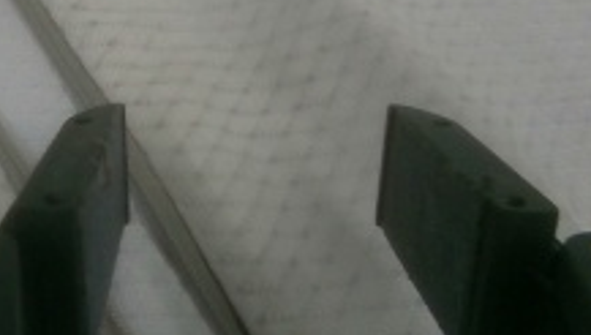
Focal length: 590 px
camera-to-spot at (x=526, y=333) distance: 0.078 meters
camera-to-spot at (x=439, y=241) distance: 0.084 meters
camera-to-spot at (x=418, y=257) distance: 0.090 meters
